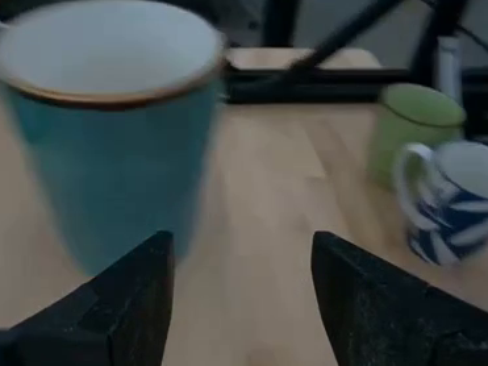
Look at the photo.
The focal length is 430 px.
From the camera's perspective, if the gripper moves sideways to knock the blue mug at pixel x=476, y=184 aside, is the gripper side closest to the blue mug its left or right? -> Right
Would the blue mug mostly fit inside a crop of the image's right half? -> Yes
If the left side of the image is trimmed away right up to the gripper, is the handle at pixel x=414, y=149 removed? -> No
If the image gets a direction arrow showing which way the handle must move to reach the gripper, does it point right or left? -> Left
